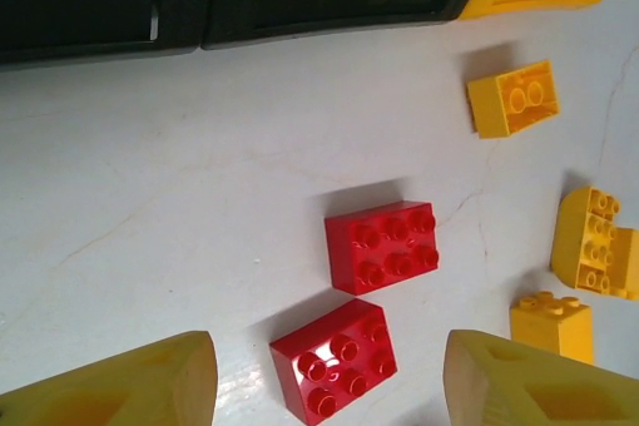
**Question:** What does the narrow red lego seen at column 338, row 356 measure across, in m? Tell me briefly.
**Answer:** Just about 0.049 m.

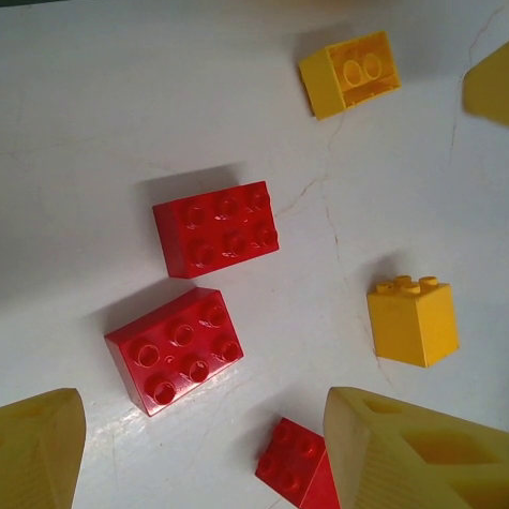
**Question:** What does the yellow lego seen at column 352, row 72 measure across, in m? Tell me briefly.
**Answer:** Just about 0.031 m.

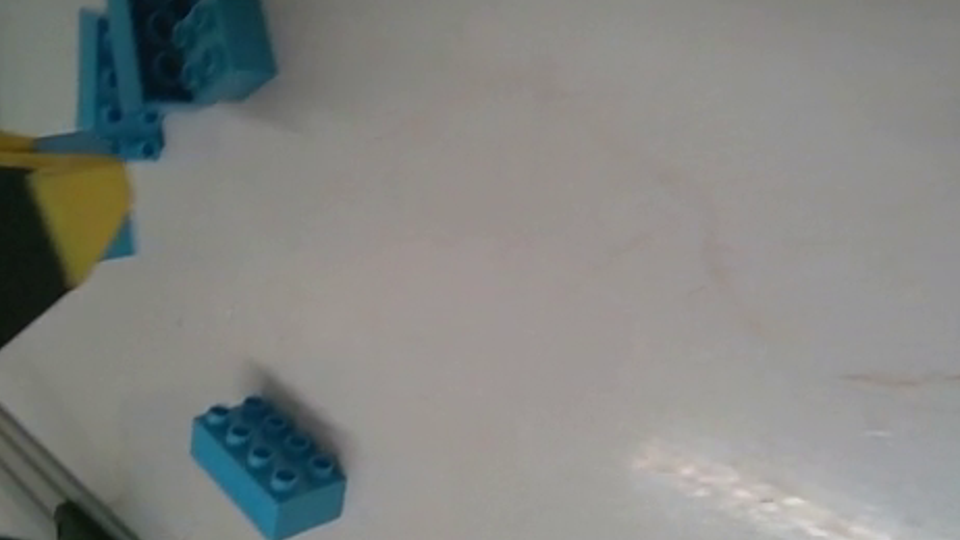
**Question:** What does the blue lego seen at column 287, row 484 measure across, in m? Tell me briefly.
**Answer:** Just about 0.036 m.

